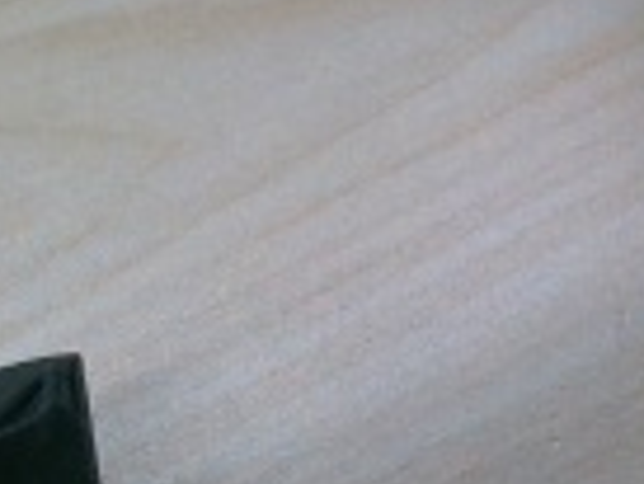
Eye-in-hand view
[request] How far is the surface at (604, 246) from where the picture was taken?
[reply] About 11.2 cm.
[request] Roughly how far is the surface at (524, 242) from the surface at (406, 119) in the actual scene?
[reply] About 2.2 cm.
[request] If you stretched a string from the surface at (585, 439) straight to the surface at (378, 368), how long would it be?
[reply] About 2.3 cm.
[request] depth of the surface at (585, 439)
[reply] About 10.1 cm.
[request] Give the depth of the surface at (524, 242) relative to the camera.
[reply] About 11.4 cm.
